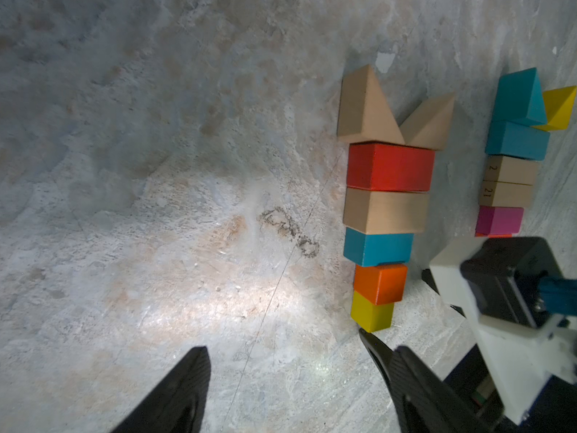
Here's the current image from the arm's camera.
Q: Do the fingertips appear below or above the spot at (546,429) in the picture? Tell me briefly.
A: The fingertips appear above the spot at (546,429) in the picture.
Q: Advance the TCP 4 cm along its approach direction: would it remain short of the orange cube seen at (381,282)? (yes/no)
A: Yes
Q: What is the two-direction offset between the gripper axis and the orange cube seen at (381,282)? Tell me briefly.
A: Go 6.4 cm to the right and 3.8 cm down.
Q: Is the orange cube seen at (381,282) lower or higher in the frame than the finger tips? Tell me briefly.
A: The orange cube seen at (381,282) is higher in the frame.
